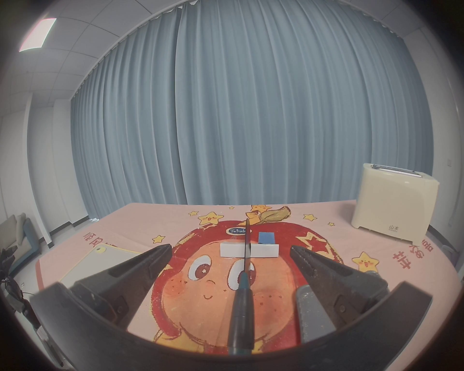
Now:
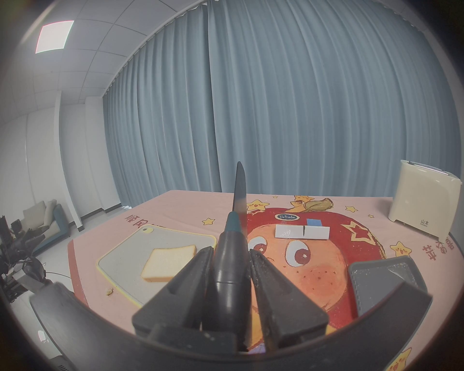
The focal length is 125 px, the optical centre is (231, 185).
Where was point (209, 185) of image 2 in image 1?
[174, 194]
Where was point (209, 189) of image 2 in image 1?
[174, 197]
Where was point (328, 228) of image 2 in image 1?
[277, 245]
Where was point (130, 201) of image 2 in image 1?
[97, 213]
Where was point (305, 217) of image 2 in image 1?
[257, 230]
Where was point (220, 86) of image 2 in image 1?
[183, 92]
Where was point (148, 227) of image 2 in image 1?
[102, 246]
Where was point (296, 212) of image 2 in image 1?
[250, 225]
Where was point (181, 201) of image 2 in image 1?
[137, 216]
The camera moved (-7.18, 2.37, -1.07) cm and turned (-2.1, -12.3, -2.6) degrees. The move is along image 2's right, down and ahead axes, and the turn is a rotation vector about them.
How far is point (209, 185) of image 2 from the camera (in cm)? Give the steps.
Same point in image 1: (174, 194)
Lens distortion: small
Without the rotation = (174, 194) rotated by (2.1, 12.3, 2.6) degrees = (204, 187)
Disparity in x = 204 − 209 = -5 px, too small to triangulate
Depth by eye ≈ 119.7 cm
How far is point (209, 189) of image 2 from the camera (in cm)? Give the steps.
Same point in image 1: (174, 197)
Lens distortion: small
Without the rotation = (174, 197) rotated by (2.1, 12.3, 2.6) degrees = (204, 190)
Disparity in x = 204 − 209 = -5 px, too small to triangulate
Depth by eye ≈ 120.5 cm
